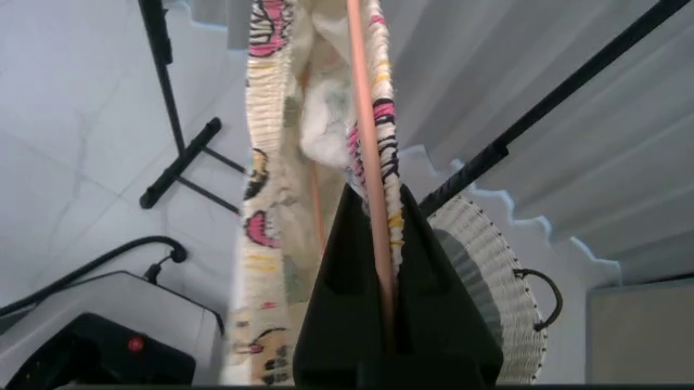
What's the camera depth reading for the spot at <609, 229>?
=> 139 centimeters
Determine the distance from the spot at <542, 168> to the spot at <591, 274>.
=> 61 centimeters
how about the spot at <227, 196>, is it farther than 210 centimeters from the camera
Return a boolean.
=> false
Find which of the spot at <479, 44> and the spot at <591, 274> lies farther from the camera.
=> the spot at <591, 274>
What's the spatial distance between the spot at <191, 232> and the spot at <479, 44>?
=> 106 centimeters
